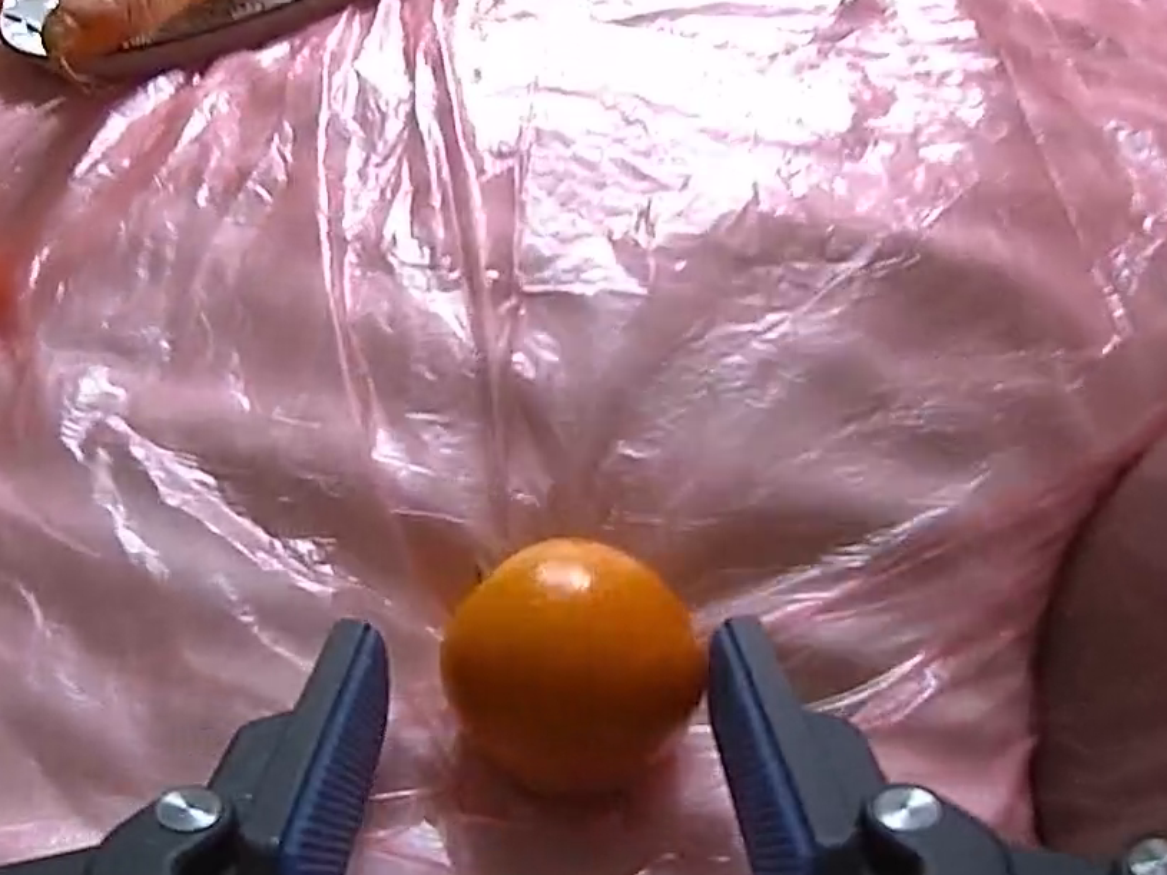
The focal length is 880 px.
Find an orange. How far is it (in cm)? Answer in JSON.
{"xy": [573, 665], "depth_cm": 10.7}
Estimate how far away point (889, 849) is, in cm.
7.2
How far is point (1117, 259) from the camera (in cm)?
16.8
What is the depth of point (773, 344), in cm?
16.1
